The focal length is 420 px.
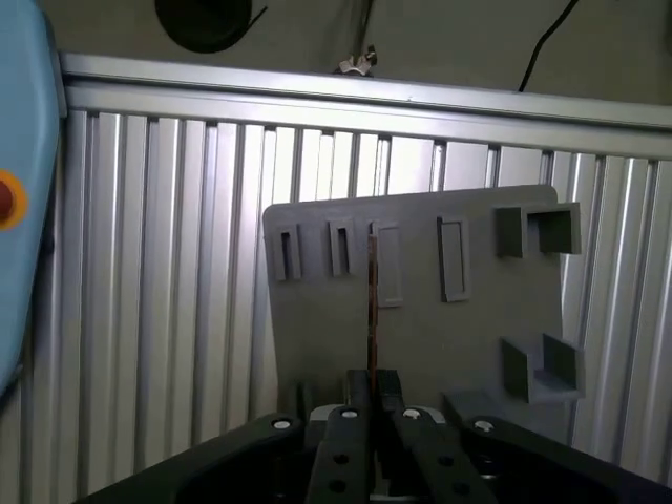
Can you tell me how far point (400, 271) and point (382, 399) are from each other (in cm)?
15.8

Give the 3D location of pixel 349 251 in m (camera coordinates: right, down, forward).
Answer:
(0.008, -0.003, 0.276)

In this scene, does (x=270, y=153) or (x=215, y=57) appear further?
(x=215, y=57)

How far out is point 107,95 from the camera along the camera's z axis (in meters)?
0.275

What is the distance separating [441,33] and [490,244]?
972 mm

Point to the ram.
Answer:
(373, 305)

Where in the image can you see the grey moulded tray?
(441, 327)

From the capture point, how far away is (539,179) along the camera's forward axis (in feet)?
0.968

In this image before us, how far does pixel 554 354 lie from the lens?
0.284 meters

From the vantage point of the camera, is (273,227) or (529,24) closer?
(273,227)

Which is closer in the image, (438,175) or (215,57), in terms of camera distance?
(438,175)

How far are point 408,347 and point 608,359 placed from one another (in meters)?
0.155

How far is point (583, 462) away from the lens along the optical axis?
9.0cm

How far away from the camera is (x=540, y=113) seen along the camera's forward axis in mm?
289

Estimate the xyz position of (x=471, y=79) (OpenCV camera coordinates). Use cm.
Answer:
(35.2, -46.1, 107.2)

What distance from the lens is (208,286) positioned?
28.7 centimetres

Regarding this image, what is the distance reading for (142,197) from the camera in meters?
0.281

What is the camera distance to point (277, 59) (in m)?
1.045

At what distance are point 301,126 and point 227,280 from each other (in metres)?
0.118
